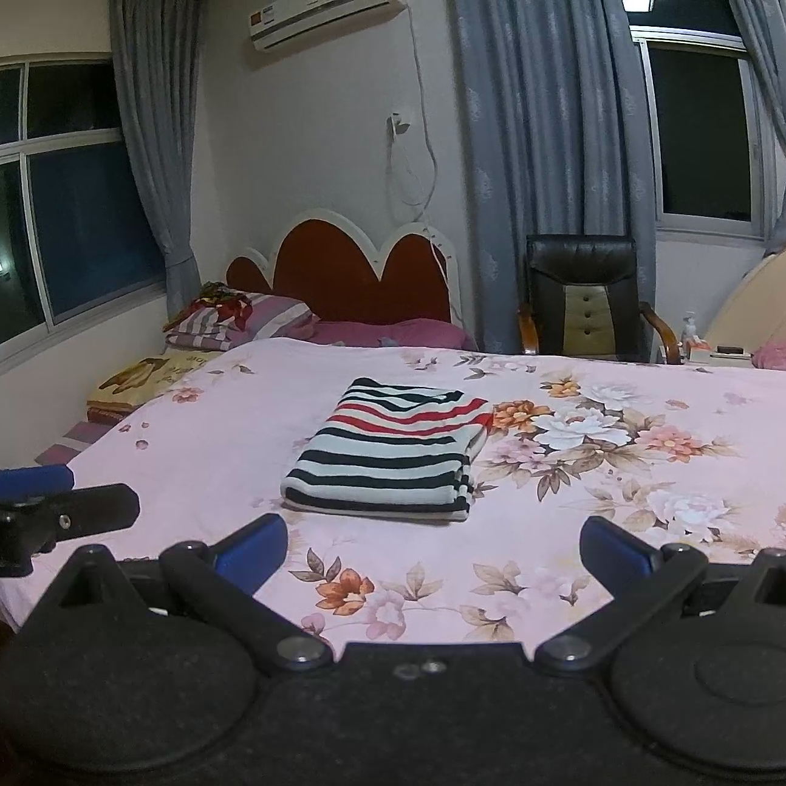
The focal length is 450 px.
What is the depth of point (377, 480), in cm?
52.4
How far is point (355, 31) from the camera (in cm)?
165.3
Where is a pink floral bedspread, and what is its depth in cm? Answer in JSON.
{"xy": [728, 461], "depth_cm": 52.6}
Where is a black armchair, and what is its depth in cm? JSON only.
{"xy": [584, 308], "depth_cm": 169.4}
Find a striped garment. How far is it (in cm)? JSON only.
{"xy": [394, 451], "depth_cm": 56.6}
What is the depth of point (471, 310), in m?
2.135
